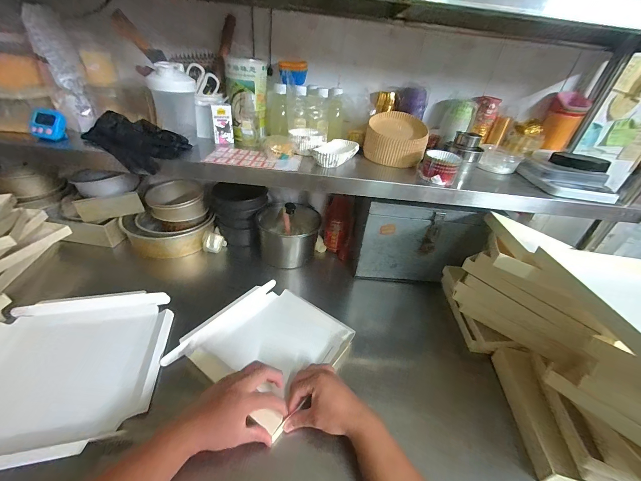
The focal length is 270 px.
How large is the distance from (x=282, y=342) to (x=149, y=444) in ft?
0.941

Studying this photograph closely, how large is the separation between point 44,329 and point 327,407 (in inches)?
23.64

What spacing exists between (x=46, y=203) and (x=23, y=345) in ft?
1.536

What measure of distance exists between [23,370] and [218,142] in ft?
1.952

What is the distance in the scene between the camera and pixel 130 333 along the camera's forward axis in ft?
1.924

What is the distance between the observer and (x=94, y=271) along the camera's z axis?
2.558 ft

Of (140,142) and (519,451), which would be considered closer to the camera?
(519,451)

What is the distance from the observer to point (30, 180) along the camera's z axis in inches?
31.29

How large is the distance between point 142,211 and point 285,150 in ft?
1.668

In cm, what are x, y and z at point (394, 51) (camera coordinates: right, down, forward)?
(19.1, -48.7, 69.4)

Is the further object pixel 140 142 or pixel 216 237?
pixel 216 237

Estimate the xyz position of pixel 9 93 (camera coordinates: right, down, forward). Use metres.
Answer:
(-0.644, -0.303, 0.559)

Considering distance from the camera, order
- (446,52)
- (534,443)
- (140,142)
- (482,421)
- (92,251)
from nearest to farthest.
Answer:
1. (534,443)
2. (482,421)
3. (140,142)
4. (446,52)
5. (92,251)

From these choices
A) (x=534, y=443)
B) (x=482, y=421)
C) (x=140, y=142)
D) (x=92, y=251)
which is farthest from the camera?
(x=92, y=251)

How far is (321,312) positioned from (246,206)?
38.3 cm

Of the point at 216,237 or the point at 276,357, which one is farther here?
the point at 216,237

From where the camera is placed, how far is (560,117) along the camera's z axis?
0.744 m

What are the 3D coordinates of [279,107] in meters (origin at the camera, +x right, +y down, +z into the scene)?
(-0.105, -0.337, 0.685)

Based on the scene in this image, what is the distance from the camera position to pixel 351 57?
693mm

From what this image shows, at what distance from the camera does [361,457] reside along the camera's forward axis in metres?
0.394

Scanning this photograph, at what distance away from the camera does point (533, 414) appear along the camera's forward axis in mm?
489

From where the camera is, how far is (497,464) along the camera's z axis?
481 mm

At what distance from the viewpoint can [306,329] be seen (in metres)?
0.639
